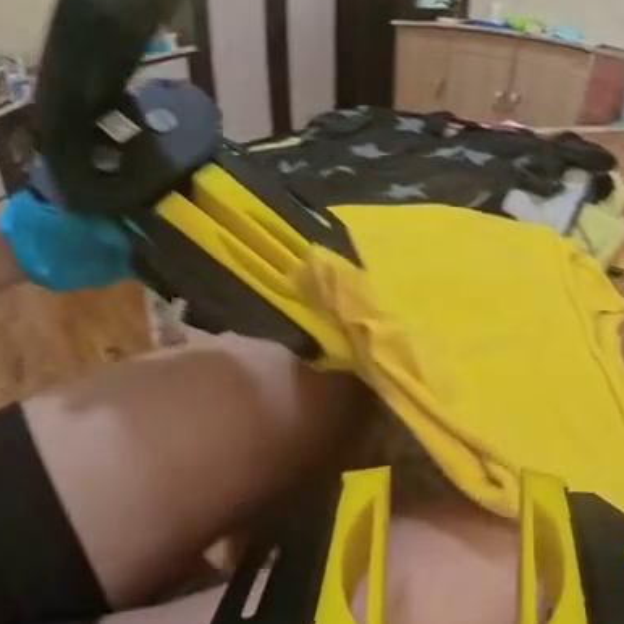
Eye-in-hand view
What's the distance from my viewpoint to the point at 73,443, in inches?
11.5 inches

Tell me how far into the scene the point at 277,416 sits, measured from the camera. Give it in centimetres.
34.1 centimetres

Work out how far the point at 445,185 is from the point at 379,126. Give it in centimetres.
35.8 centimetres

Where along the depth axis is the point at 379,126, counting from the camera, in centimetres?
94.8 centimetres

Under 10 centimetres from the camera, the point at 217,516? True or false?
False

